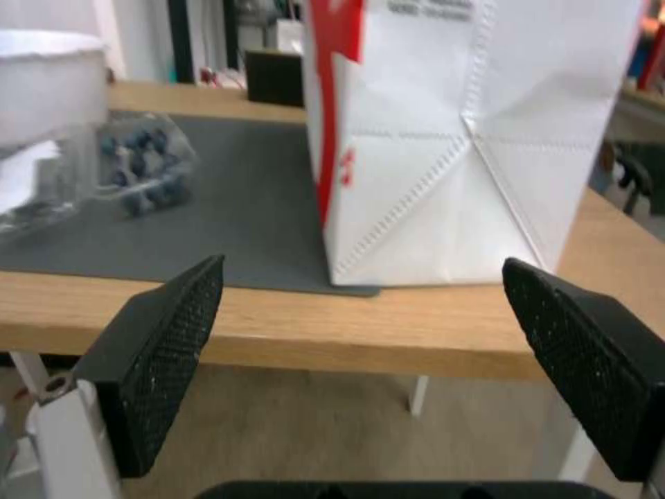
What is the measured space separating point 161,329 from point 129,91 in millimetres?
802

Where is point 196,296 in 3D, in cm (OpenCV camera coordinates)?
(-4.0, 1.0, 9.8)

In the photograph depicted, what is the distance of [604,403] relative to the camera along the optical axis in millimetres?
74

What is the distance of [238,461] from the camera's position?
1014mm

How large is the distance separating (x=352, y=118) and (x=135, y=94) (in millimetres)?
671

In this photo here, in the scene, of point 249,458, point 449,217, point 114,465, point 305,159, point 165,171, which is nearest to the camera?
point 114,465

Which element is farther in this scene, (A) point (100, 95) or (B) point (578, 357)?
(A) point (100, 95)

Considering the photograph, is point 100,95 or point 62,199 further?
point 100,95

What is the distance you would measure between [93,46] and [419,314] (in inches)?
21.06

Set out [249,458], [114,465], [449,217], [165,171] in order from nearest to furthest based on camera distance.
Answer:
[114,465], [449,217], [165,171], [249,458]

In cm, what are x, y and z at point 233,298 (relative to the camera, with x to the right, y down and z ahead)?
(-7.7, 2.7, 26.3)

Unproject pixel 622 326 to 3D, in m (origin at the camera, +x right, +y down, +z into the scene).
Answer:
(0.068, 0.013, 0.077)

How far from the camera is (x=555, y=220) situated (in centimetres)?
26.1

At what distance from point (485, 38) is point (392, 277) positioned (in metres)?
0.143

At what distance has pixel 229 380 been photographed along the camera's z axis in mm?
1203

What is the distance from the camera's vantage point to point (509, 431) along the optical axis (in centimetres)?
115.4

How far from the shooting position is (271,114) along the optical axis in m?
0.650

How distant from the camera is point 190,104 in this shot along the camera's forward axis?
65.9cm

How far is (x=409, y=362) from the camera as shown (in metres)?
0.235

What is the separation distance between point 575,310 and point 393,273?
7.41 inches

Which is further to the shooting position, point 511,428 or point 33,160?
point 511,428

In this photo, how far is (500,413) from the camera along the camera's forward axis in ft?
3.933

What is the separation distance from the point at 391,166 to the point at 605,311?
16.7 centimetres
